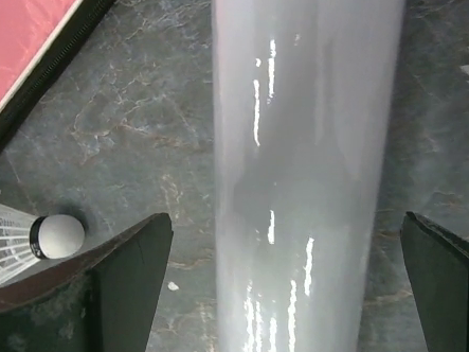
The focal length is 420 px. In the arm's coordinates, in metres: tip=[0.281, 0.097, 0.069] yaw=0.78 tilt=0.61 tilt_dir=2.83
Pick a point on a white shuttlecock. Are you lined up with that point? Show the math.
White shuttlecock: at (0, 241)
Spot straight below the gripper: (285, 223)
Offset right in the picture ~ -0.184 m
Offset up in the picture ~ -0.050 m
Picture right, in the arm's axes = (cos(yaw), sin(yaw)) = (cos(0.78), sin(0.78)) = (0.711, 0.703)
Picture up, in the arm's axes = (-sin(yaw), cos(yaw)) = (-0.703, 0.711)
Move = offset right * picture right + offset up * picture up = -0.184 * (0.711, 0.703) + (-0.050) * (-0.703, 0.711) = (-0.096, -0.165) m
Target = tip + move = (0.281, 0.097) + (-0.096, -0.165) = (0.185, -0.068) m
Length of the move = sqrt((-0.096)**2 + (-0.165)**2) = 0.191 m
Lined up (within 0.02 m)? 0.191 >= 0.02, so no
